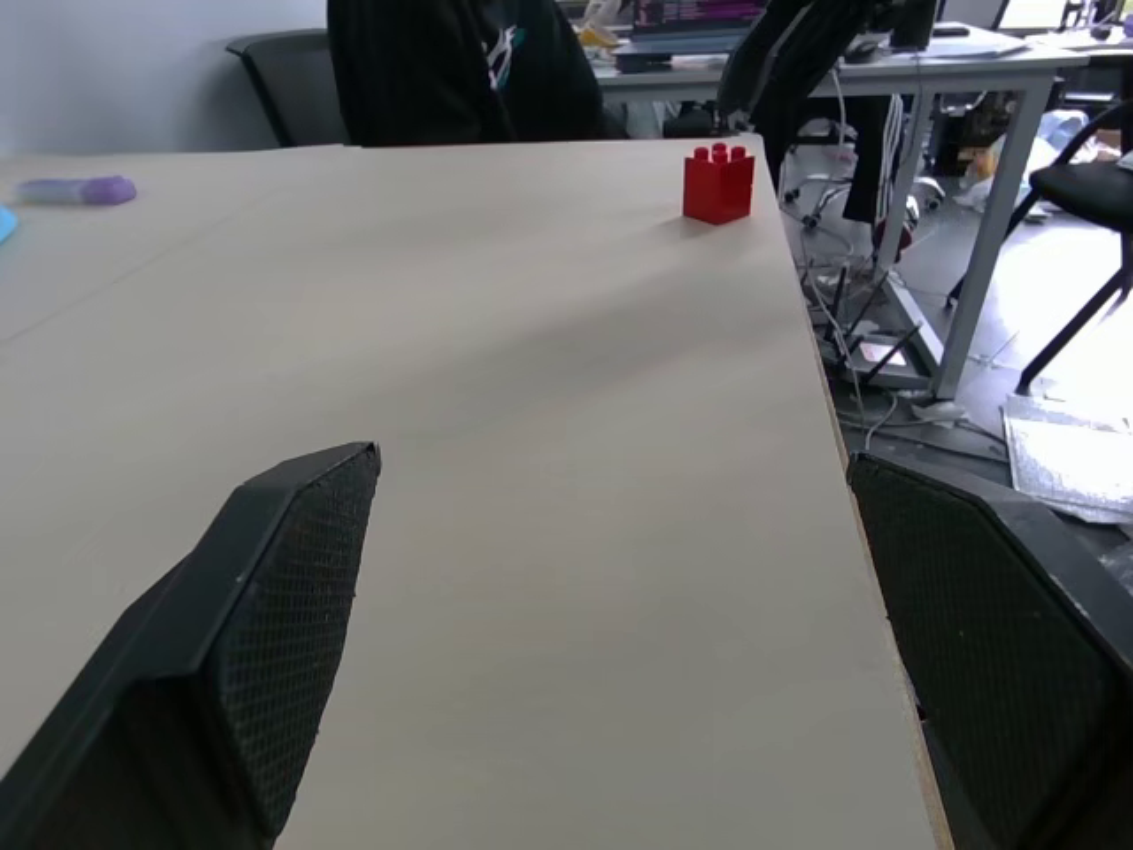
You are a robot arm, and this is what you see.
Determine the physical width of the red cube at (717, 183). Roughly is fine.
About 4 centimeters
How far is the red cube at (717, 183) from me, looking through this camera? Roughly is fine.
About 43 centimeters
